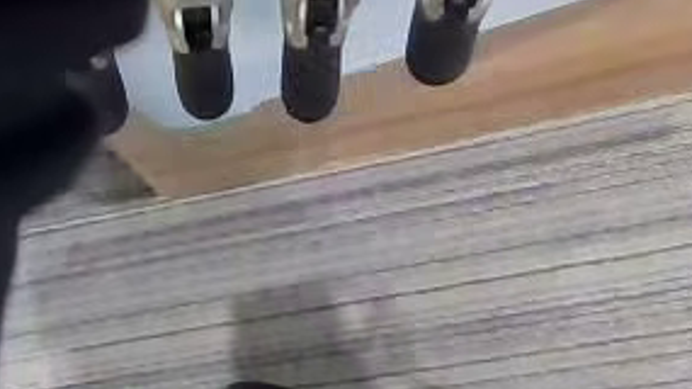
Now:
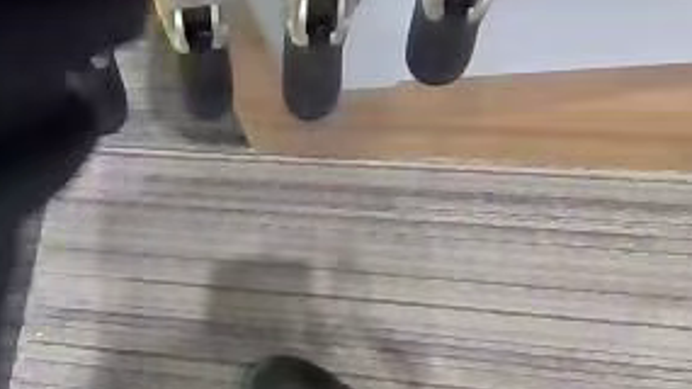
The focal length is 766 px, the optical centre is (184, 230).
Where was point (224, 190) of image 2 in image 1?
[145, 240]
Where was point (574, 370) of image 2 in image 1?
[506, 326]
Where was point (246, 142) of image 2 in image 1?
[154, 189]
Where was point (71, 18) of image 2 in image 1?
on the gripper
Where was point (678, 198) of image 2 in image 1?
[557, 141]
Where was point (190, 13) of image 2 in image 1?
on the gripper
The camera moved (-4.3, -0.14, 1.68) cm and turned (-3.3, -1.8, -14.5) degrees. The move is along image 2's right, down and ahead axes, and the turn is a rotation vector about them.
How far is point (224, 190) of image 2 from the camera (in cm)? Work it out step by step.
In image 1: (145, 240)
Lens distortion: small
Without the rotation = (145, 240) rotated by (3.3, 1.8, 14.5) degrees = (173, 189)
Shift in x = 173 - 224 = -51 px
Pixels from centre = 173 - 184 = -11 px
Depth = (focal length × move right - pixels from centre × move ahead) / shift = (766 × (-4.3) - (-11) × 1.68) / (-51) = (-3293.8 - (-18.48)) / (-51) = -3275.32 / (-51) = 64.2 cm
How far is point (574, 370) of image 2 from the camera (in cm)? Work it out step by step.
In image 1: (506, 326)
Lens distortion: small
Without the rotation = (506, 326) rotated by (3.3, 1.8, 14.5) degrees = (502, 364)
Shift in x = 502 - 574 = -72 px
Pixels from centre = 502 - 184 = 318 px
Depth = (focal length × move right - pixels from centre × move ahead) / shift = (766 × (-4.3) - 318 × 1.68) / (-72) = (-3293.8 - 534.24) / (-72) = -3828.04 / (-72) = 53.2 cm
